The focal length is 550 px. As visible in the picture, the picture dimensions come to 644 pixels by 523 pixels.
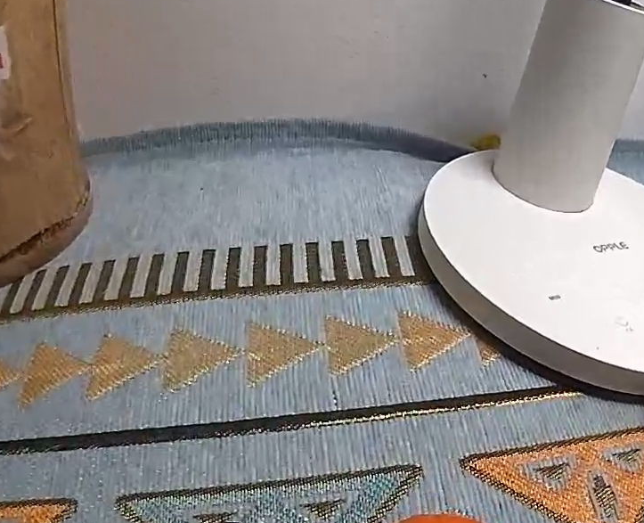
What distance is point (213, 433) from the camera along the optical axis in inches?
6.03

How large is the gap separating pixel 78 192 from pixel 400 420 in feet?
0.555

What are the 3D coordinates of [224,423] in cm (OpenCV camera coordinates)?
(-3.0, 4.7, 15.6)

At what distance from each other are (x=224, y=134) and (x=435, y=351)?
0.165 meters

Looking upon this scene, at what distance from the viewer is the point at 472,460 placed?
0.147 m

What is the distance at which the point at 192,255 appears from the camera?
8.58 inches

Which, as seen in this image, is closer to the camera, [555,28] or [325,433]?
[325,433]

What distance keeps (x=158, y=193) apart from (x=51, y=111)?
74 millimetres

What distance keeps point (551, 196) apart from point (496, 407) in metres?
0.109

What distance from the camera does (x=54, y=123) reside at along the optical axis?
0.197 metres

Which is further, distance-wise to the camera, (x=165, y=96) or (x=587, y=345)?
(x=165, y=96)

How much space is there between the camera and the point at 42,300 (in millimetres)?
198

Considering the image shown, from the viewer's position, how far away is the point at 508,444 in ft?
0.498

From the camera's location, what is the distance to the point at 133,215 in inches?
9.48

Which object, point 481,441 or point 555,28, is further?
point 555,28

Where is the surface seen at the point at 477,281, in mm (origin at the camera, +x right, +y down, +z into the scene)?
(54, 6, 185)

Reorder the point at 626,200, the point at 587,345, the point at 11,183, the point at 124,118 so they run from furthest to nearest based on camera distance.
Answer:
the point at 124,118 → the point at 626,200 → the point at 11,183 → the point at 587,345

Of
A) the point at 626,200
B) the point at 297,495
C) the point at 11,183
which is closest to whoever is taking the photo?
the point at 297,495

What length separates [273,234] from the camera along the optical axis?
0.230 metres

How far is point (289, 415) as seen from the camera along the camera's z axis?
159 millimetres

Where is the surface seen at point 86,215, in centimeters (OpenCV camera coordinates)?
(-10.7, -2.5, 23.5)

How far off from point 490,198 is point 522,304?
0.223 ft

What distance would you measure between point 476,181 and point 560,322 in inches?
3.60
